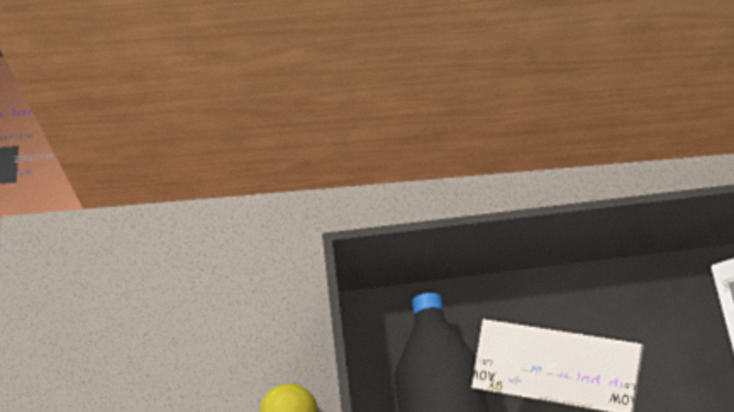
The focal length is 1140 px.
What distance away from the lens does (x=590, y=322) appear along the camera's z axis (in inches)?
47.45

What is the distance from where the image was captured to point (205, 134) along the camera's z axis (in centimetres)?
158.9

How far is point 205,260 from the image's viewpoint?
1.267 metres

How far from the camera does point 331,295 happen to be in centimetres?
110.4

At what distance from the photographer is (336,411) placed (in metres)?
1.170

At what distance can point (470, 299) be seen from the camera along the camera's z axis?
1.226m

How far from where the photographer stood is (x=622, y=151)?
1706 millimetres

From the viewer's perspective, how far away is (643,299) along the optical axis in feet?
3.992
